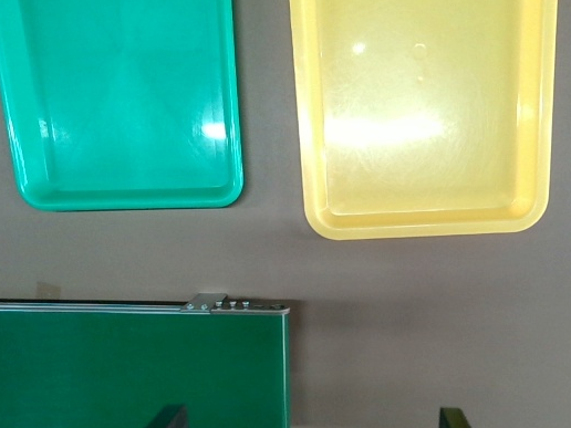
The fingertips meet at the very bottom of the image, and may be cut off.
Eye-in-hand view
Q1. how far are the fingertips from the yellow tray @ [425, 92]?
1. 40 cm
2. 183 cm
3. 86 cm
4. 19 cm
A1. 1.

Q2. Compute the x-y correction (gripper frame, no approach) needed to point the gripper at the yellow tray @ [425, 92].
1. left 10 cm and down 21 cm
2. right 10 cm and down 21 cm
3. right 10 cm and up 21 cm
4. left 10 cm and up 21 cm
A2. 3.

